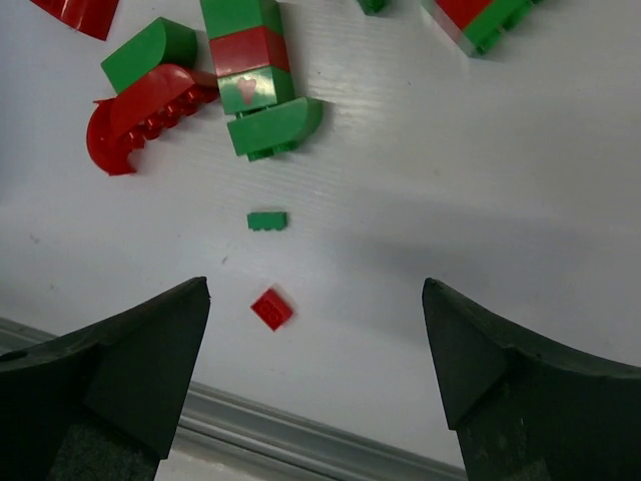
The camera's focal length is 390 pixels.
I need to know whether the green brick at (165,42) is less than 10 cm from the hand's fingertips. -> no
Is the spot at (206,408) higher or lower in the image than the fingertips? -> lower
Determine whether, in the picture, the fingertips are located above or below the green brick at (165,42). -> below
